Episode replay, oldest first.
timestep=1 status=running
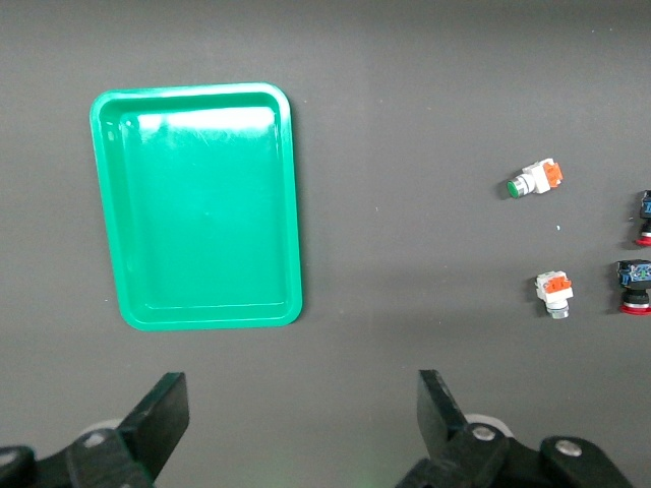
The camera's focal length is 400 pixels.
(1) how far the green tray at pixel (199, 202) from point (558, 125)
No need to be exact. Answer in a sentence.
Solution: As the crow flies, the green tray at pixel (199, 202) to point (558, 125) is 51 centimeters.
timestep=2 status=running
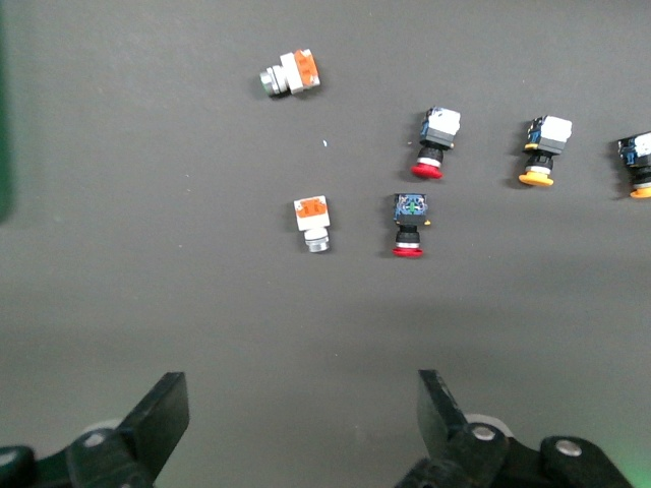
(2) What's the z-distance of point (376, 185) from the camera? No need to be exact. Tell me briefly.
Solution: From the lens, point (376, 185) is about 49 centimeters away.
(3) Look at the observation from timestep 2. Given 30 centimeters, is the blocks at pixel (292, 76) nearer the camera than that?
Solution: nope
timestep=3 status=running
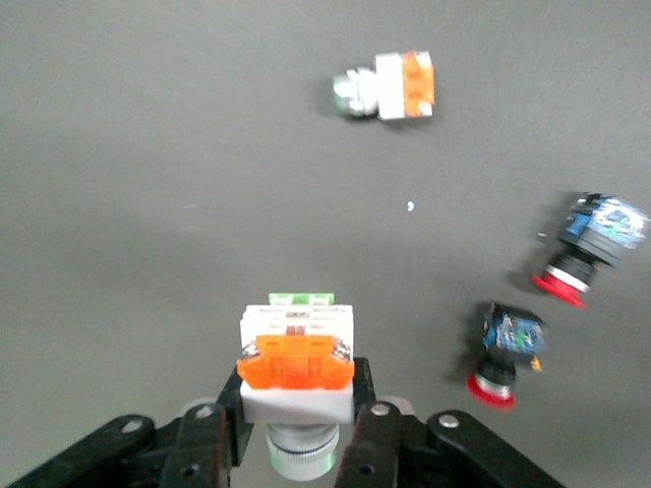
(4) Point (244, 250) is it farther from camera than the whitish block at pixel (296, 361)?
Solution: yep
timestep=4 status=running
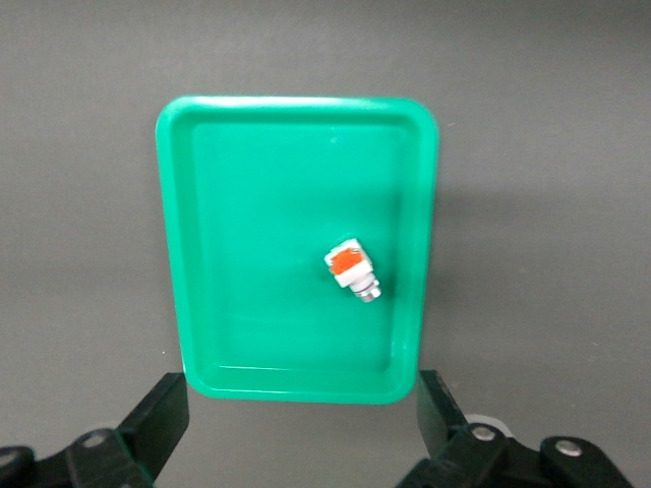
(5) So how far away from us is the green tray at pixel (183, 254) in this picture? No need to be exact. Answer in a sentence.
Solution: The green tray at pixel (183, 254) has a depth from the camera of 41 centimeters.
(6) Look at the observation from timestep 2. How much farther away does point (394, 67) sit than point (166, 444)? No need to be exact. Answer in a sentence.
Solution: From the viewpoint, point (394, 67) is farther than point (166, 444) by approximately 33 centimeters.
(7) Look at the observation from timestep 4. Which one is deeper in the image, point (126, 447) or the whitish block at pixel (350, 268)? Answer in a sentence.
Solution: Of the whitish block at pixel (350, 268) and point (126, 447), the more distant from the viewpoint is the whitish block at pixel (350, 268).
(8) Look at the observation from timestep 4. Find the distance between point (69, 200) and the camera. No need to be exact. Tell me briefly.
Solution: The distance from the camera to point (69, 200) is 42 centimeters.
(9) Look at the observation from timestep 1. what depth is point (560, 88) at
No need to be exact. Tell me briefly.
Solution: The camera's distance to point (560, 88) comes out to 53 centimeters.
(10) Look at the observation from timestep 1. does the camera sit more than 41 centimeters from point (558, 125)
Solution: yep
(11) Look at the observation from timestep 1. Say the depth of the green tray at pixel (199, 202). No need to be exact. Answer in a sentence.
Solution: The range from the camera to the green tray at pixel (199, 202) is 56 centimeters.
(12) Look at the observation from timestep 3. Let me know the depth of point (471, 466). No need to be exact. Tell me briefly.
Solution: The camera sees point (471, 466) at a depth of 9 centimeters.
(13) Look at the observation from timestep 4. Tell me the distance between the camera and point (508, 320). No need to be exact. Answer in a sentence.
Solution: From where the picture was taken, point (508, 320) is about 44 centimeters away.
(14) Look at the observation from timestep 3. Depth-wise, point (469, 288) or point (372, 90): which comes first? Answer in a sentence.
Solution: Measured from the camera, the closer of point (469, 288) and point (372, 90) is point (372, 90).
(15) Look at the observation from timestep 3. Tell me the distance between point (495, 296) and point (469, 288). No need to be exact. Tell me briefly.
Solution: distance from point (495, 296) to point (469, 288) is roughly 2 centimeters
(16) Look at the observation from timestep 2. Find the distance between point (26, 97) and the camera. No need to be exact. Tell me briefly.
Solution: The range from the camera to point (26, 97) is 44 centimeters.
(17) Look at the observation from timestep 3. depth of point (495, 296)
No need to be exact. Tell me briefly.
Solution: In camera coordinates, point (495, 296) has a depth of 31 centimeters.
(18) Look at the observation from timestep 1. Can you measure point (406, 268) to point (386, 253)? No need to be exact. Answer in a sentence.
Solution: In the real scene, point (406, 268) and point (386, 253) are separated by 4 centimeters, point to point.
